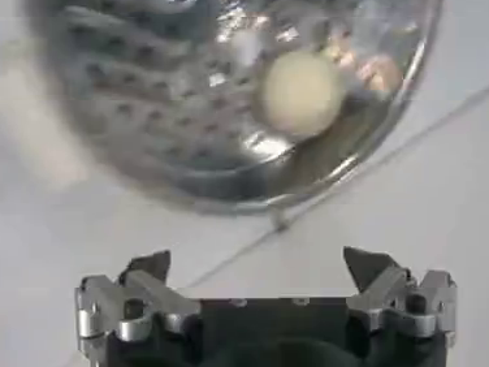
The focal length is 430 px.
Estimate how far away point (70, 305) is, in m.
0.50
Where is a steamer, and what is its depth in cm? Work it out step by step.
Location: (173, 57)
Edge pixels: (51, 71), (422, 71)
Size in the image = 422 - 51 = 371 px
Actual size ~ 26.8 cm
Distance from the camera = focal length * actual size / size in the image = 430 * 26.8 / 371 = 31.1 cm
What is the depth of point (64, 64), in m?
0.27
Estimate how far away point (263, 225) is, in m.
0.59
